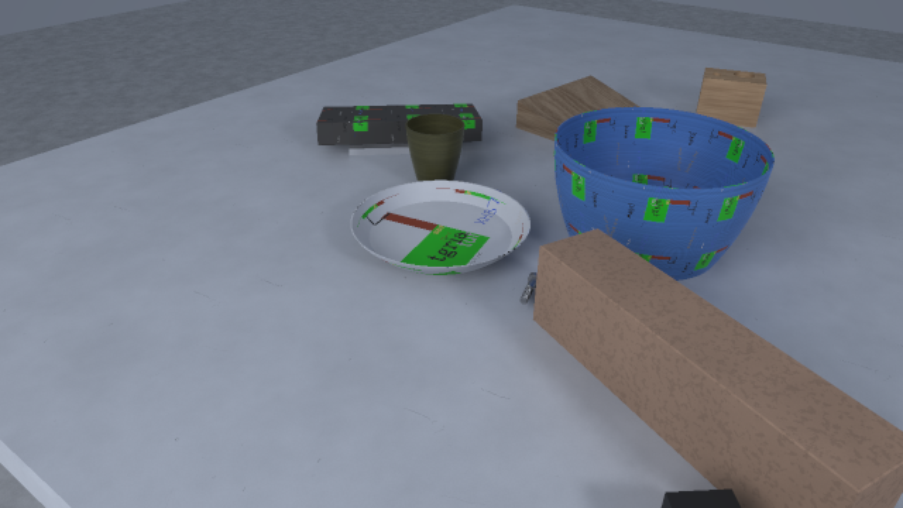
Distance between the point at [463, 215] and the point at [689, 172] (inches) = 7.9
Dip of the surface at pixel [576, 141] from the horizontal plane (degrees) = 83
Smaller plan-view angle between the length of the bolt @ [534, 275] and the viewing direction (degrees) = 20
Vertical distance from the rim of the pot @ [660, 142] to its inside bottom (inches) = 3.4
